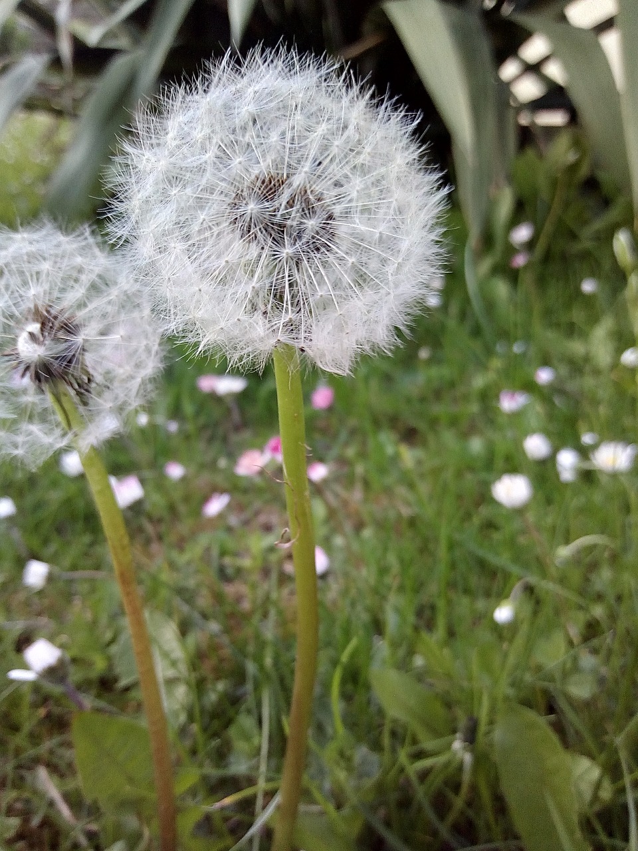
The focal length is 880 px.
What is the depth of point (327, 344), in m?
0.12
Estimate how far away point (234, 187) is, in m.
0.12
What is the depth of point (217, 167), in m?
0.12
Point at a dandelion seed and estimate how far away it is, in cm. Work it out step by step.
Pixel: (281, 213)
Opposite edges: (135, 128), (428, 297)
Apparent size = √((428 − 135)² + (297 − 128)²) = 338 px
Actual size ≈ 4.8 cm
Distance = focal length × actual size / apparent size = 880 × 4.8 / 338 = 12.5 cm
